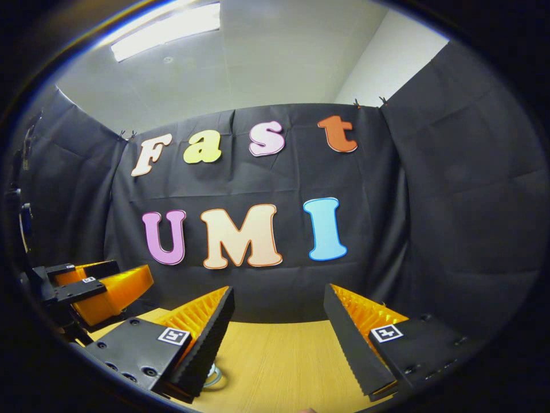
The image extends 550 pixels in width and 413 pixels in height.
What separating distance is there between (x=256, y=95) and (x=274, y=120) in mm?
1639

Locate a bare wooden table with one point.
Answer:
(279, 367)

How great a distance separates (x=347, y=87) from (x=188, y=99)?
2143 mm

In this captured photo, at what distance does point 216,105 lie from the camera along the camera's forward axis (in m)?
2.250

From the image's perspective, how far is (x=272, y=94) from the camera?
2.083 m

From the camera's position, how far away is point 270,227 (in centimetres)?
81.6

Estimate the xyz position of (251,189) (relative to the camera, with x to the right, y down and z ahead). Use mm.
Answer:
(-112, -92, 869)

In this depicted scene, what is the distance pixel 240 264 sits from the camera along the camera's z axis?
771 mm

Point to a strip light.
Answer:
(167,31)

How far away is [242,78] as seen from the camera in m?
1.751

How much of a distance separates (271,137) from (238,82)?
170.8cm

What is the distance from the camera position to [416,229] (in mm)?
668

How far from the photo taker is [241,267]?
766mm

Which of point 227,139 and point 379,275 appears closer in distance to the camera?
point 379,275

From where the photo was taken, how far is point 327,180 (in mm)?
836

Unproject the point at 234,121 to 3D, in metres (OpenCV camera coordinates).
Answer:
(-0.255, -0.599, 0.999)

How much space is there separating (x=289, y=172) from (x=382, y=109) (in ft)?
2.590

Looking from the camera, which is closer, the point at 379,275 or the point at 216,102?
the point at 379,275

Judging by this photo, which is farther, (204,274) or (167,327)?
(204,274)
